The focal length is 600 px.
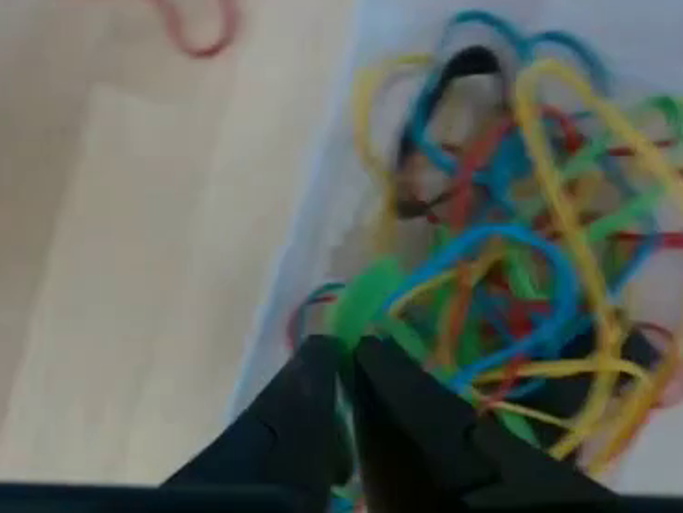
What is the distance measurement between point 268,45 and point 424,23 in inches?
2.07

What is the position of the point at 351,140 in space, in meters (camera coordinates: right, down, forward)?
(0.003, -0.039, 0.204)

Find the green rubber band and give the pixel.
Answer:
(360, 313)

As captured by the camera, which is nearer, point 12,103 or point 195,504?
point 195,504

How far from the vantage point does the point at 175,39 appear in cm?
20.4

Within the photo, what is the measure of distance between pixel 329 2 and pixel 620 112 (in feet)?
0.33

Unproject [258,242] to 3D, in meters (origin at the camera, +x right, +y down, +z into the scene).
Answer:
(-0.029, -0.005, 0.205)

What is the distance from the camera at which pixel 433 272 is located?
17.2 centimetres

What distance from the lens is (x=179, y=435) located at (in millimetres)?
205

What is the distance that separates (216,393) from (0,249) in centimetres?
9.4

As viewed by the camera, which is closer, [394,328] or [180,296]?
[394,328]

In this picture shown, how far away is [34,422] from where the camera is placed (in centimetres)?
20.5

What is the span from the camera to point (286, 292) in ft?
0.67

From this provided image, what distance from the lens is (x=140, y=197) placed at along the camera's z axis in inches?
8.05

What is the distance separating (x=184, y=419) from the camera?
20.5 centimetres

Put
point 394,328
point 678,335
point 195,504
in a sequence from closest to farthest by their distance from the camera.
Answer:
point 195,504
point 394,328
point 678,335

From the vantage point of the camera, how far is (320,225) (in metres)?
0.20

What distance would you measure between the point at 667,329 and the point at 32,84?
22.7 cm
